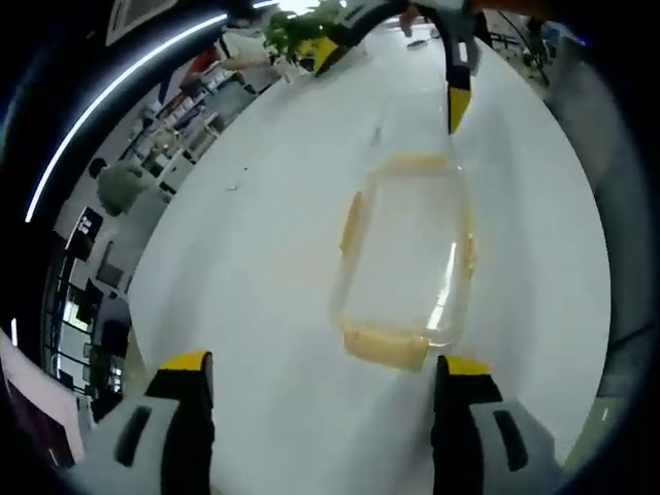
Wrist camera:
nearer the camera? the point at [377, 344] or the point at [160, 238] Answer: point at [377, 344]
distance camera the point at [301, 382]
Give it in centimeters. Answer: 16.7
How far does the camera sit from the point at [256, 245]? Give it in centimeters. Answer: 27.9
how far is the point at [355, 98] from the point at [377, 344] in real life
Give it in centimeters. Answer: 45.2
what's the real distance the point at [453, 97] to the point at [160, 238]
Give it in centimeters. Answer: 84.0
If you stretched a string from the point at [301, 382] straight to the point at [256, 245], how long would it be? Give it in centimeters. Answer: 18.2
The point at [453, 97] closer than the point at [355, 98]? Return a boolean. Answer: True
How far is the point at [385, 226] from where the picture was taken? Give it in centimeters. Answer: 19.8
